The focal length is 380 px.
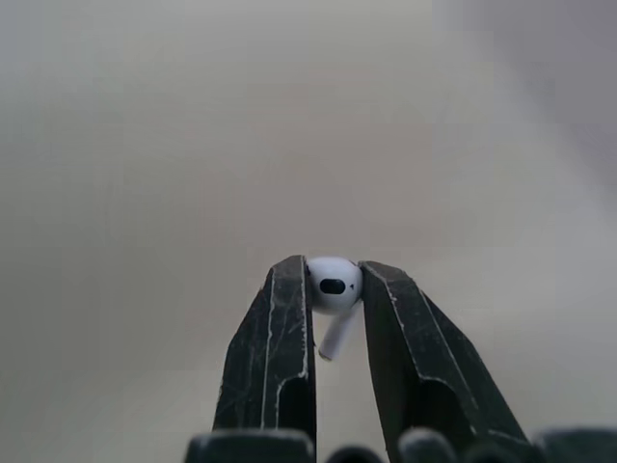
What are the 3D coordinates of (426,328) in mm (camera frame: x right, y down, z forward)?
(20, 16, 67)

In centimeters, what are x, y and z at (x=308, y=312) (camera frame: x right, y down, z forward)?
(-0.1, 1.4, 7.1)

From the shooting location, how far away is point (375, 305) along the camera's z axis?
8.6 cm

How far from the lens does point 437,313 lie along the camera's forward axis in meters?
0.071

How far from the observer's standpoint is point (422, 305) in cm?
7.3

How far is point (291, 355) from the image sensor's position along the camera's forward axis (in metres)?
0.061

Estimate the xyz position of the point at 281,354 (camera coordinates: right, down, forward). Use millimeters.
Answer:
(-5, 19, 61)

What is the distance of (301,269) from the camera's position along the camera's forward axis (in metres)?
0.083

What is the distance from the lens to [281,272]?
81mm

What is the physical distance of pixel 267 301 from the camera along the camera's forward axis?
7.2 centimetres

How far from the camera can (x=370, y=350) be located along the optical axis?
85mm

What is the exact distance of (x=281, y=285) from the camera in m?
0.076
